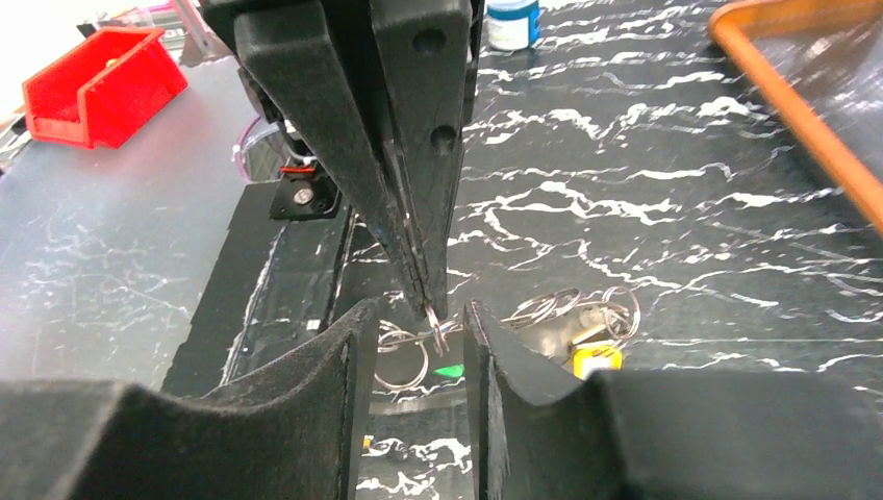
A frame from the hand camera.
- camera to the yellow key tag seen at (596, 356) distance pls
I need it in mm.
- around 307 millimeters
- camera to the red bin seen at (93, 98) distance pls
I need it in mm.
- around 529 millimeters
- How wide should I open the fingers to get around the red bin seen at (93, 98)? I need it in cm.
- around 19.3 centimeters
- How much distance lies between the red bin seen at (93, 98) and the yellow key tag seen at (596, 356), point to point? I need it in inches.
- around 24.4 inches
